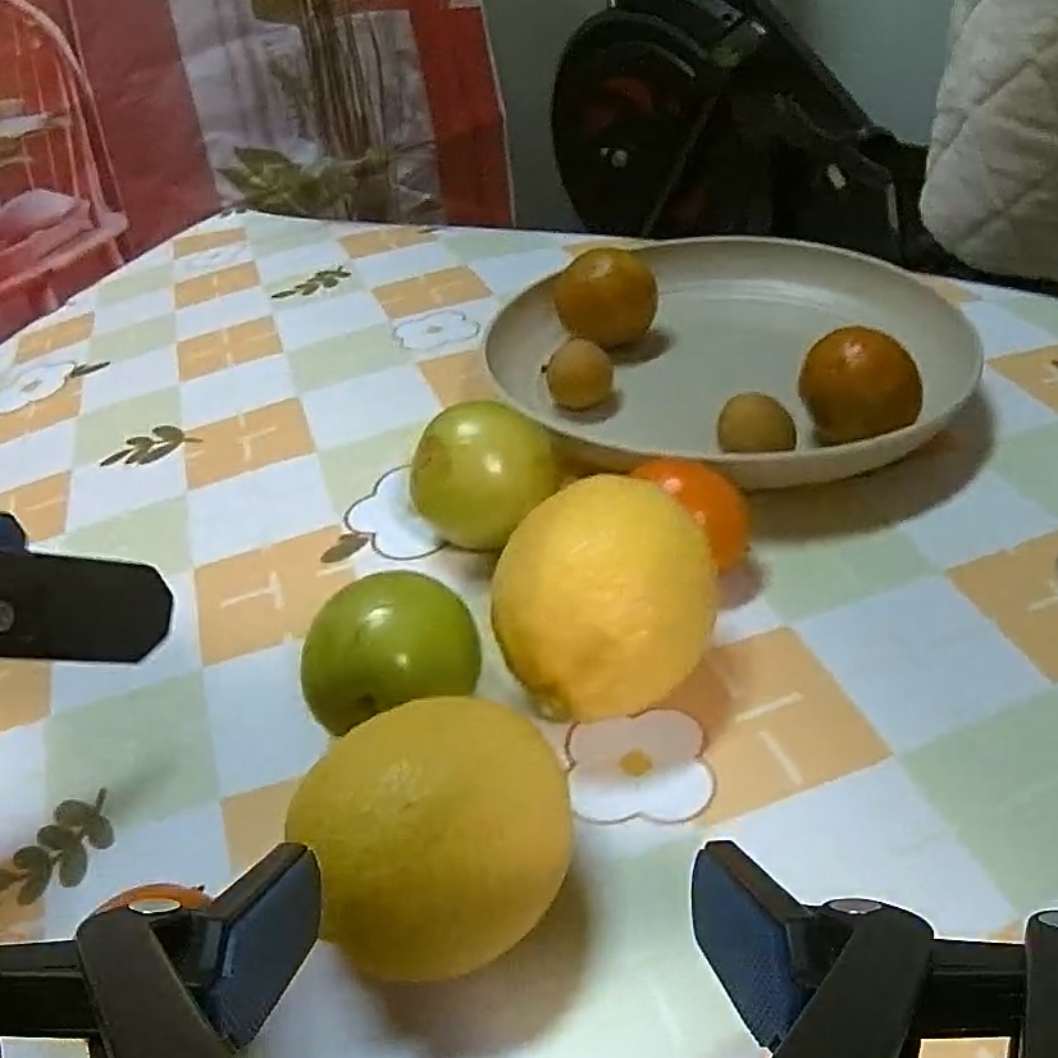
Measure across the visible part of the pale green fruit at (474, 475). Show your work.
Physical size ~ 4.5 cm
Opposite edges: (428, 524), (529, 419)
Size in pixels = sqrt((529 - 428)**2 + (524 - 419)**2) = 146 px
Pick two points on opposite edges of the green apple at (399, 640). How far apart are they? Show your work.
Physical size ~ 4.6 cm
Opposite edges: (300, 672), (473, 617)
Size in pixels = sqrt((473 - 300)**2 + (672 - 617)**2) = 182 px
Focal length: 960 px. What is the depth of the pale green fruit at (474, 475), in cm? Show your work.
Distance = focal length * physical size / size in pixels = 960 * 4.5 / 146 = 29.6 cm
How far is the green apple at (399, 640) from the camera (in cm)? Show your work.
Distance = focal length * physical size / size in pixels = 960 * 4.6 / 182 = 24.3 cm
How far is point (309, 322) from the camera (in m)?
0.479
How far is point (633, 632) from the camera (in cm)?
22.0
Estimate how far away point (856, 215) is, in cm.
102.2
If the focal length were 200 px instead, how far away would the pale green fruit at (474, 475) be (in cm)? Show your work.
Distance = focal length * physical size / size in pixels = 200 * 4.5 / 146 = 6.2 cm
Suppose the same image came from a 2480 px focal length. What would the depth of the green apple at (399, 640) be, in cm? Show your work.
Distance = focal length * physical size / size in pixels = 2480 * 4.6 / 182 = 62.7 cm
